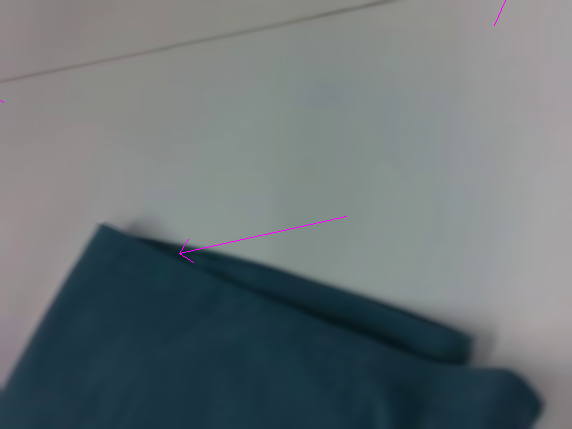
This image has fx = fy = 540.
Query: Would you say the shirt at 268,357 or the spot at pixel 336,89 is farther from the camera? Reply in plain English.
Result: The spot at pixel 336,89 is the more distant one.
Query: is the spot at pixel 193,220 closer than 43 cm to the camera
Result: yes
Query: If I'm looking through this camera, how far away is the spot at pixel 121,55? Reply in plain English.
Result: Maybe 44.6 cm.
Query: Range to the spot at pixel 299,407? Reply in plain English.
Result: 24.6 cm from the camera.
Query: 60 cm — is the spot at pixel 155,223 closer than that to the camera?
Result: yes
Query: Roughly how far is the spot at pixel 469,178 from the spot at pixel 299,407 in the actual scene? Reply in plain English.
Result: Roughly 13.0 cm.
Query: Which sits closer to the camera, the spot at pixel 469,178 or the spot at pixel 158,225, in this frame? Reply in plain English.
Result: The closer one is the spot at pixel 469,178.
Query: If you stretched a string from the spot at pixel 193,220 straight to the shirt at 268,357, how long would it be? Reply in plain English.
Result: I get 10.6 cm.
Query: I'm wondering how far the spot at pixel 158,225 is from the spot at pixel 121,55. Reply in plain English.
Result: Just about 18.0 cm.
